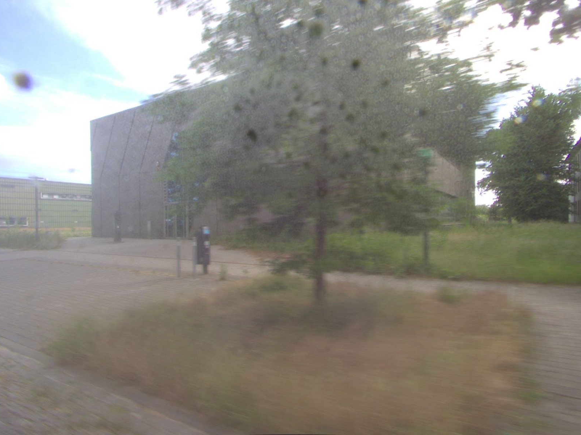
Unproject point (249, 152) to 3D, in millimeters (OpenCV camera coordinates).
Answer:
(-529, -795, 4585)

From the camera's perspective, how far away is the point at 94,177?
104 ft

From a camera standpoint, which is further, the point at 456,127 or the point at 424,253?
the point at 424,253

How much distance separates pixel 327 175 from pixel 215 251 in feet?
43.9

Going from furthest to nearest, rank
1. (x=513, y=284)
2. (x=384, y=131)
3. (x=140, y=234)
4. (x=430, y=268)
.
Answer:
(x=140, y=234) > (x=430, y=268) > (x=513, y=284) > (x=384, y=131)

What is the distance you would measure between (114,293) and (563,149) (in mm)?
47242

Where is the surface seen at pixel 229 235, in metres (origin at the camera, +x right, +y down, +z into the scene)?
(-3.28, 0.96, 19.28)

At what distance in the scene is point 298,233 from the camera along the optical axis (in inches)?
188

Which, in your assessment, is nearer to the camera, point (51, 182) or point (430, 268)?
point (430, 268)

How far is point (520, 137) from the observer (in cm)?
379

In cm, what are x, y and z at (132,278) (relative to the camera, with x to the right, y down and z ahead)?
(-447, 167, 1009)

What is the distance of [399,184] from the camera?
16.3ft

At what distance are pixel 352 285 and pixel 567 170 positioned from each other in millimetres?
45109

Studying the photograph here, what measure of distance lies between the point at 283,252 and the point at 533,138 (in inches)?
1528

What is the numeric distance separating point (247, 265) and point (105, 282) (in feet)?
14.0

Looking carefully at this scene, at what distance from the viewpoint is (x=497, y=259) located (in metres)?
10.5

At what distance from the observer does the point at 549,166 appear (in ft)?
129

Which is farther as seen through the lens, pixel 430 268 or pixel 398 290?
pixel 430 268

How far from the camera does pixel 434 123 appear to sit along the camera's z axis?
355 cm

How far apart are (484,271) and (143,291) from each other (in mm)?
8109

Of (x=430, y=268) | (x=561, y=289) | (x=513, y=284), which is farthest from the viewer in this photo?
(x=430, y=268)

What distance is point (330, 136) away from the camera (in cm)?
522

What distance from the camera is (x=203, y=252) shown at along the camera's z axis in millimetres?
10355
